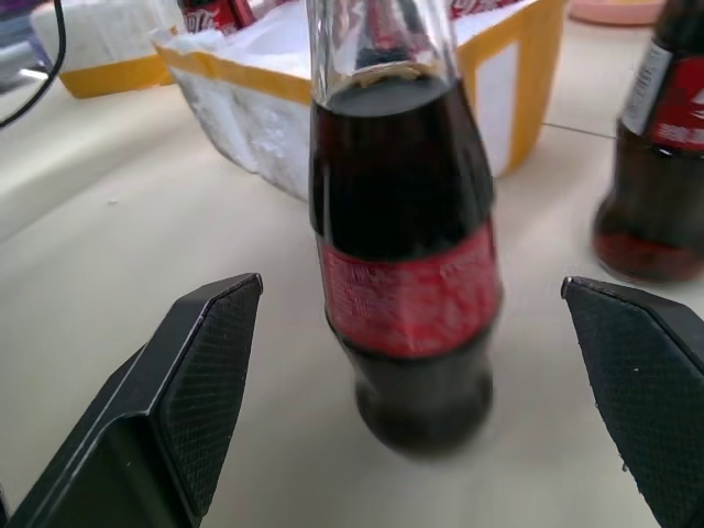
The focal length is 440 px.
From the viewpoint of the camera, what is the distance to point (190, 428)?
0.211 ft

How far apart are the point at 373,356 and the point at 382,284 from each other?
1.12 inches

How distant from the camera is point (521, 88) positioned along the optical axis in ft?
0.840

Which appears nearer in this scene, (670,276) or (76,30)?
(670,276)

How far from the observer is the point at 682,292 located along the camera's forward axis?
209 millimetres

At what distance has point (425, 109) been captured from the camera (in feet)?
0.299

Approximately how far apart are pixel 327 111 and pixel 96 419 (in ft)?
0.242

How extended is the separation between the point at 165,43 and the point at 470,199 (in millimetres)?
305

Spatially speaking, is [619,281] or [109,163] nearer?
[619,281]

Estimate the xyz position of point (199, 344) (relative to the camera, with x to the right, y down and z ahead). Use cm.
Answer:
(-2.3, 1.3, 6.8)

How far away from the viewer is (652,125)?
0.171m

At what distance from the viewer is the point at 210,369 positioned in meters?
0.072

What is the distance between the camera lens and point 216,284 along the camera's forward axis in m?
0.091

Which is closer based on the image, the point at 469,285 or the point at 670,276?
the point at 469,285

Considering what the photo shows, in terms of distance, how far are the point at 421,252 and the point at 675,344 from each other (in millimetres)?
50

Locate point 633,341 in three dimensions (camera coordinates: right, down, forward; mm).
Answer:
(51, 14, 76)

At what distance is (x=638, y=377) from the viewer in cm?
7.4

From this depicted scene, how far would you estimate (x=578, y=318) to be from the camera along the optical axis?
0.316 feet

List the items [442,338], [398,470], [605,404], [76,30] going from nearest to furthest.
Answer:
[605,404] < [442,338] < [398,470] < [76,30]

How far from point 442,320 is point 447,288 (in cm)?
1.0

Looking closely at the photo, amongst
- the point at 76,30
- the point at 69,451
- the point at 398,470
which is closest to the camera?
the point at 69,451

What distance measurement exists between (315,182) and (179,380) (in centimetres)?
6.1

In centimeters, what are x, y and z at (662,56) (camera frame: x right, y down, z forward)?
(11.8, -7.7, 16.0)
